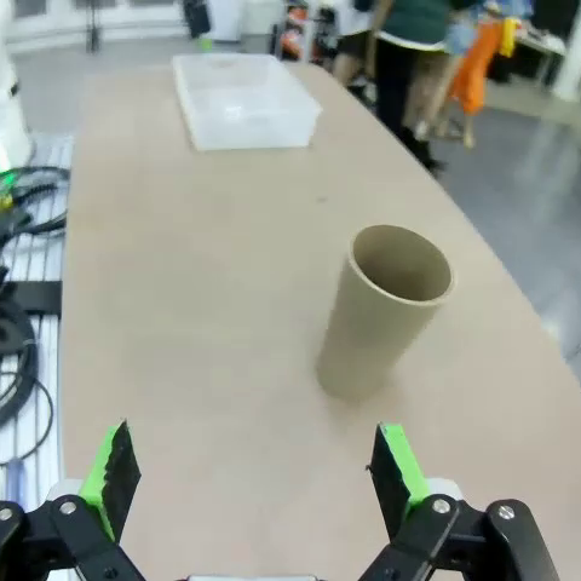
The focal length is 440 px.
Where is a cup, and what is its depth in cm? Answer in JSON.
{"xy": [384, 312], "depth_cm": 30.1}
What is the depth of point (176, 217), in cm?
55.7
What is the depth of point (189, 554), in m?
0.31
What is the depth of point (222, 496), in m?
0.34
